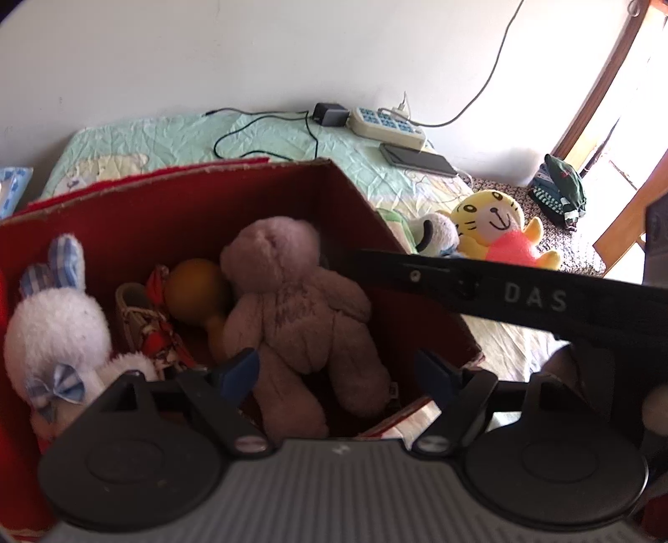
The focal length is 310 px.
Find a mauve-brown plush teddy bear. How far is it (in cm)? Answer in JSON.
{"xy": [301, 317], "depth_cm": 18.4}
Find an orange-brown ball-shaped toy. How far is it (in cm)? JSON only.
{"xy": [193, 287], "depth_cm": 21.5}
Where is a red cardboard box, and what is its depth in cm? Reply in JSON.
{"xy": [125, 217], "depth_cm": 17.2}
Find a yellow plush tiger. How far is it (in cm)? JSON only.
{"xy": [496, 233], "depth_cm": 38.3}
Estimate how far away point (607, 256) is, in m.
1.04
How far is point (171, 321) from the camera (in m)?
0.22
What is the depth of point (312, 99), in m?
0.57
